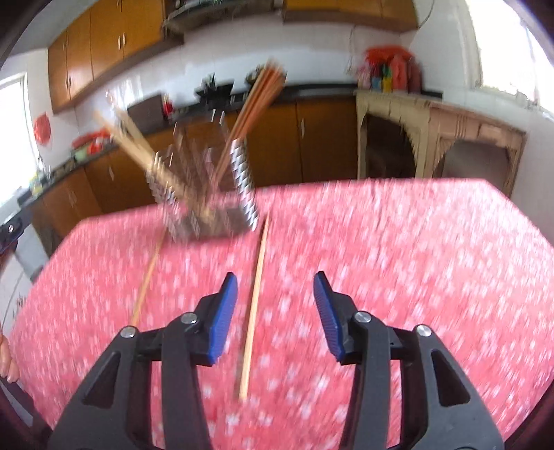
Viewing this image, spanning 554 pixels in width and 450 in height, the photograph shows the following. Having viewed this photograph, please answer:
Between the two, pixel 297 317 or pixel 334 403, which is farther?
pixel 297 317

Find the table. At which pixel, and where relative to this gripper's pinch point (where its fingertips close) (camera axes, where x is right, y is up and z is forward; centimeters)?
[415,260], offset (17.6, -0.7, 9.7)

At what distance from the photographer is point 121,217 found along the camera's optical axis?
422 millimetres

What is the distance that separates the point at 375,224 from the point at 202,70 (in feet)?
6.36

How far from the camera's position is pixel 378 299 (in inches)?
7.64

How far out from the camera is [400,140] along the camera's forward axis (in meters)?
1.27

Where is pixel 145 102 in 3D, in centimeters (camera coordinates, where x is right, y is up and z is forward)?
(-124.3, 117.3, 148.1)

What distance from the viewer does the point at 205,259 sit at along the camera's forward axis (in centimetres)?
27.9

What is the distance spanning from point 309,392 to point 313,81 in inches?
78.34

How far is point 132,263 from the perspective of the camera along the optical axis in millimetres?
285

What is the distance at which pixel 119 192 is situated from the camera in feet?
4.82

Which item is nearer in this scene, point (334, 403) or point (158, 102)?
point (334, 403)

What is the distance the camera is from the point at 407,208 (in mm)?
316

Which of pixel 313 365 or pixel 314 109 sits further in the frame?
pixel 314 109

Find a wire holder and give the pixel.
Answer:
(207, 187)

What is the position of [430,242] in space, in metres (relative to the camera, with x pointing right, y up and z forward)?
(0.219, -0.024, 0.245)

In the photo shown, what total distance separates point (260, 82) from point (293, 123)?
1.19 m

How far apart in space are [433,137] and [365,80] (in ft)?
4.32

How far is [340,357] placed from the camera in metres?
0.06
